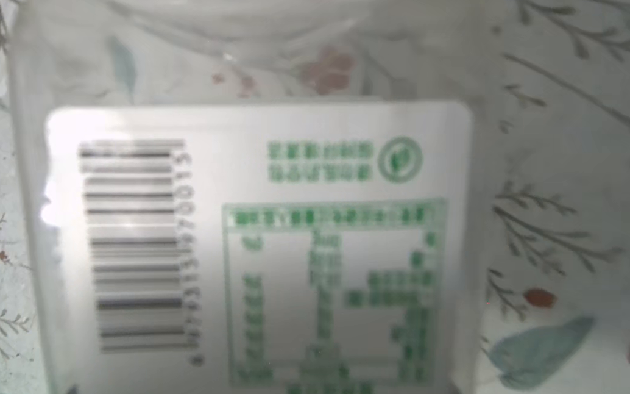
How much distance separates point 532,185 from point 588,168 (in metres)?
0.016

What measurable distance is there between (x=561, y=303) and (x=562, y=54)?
0.233 ft

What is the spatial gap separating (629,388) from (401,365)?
4.71 inches

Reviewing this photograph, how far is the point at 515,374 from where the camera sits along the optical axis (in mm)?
147

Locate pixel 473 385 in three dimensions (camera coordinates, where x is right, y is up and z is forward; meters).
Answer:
(0.048, -0.054, 0.143)

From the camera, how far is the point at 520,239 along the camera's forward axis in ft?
0.453

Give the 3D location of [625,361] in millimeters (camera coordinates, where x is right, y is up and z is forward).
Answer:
(92, -45, 142)

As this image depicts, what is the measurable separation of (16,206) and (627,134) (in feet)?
0.705

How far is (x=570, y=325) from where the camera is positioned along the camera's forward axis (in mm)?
142

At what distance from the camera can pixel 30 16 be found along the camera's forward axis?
0.134 meters

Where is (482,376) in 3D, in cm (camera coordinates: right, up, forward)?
(5.3, -5.3, 14.8)

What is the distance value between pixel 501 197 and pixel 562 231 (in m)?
0.019

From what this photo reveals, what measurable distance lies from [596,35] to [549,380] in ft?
0.327

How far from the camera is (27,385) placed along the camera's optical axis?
17.1 cm

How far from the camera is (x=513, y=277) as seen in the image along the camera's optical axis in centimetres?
14.1

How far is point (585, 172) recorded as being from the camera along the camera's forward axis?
13.2cm

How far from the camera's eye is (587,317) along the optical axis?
0.461 ft

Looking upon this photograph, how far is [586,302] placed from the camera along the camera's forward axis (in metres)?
0.140

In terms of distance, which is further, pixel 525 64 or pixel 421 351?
pixel 525 64
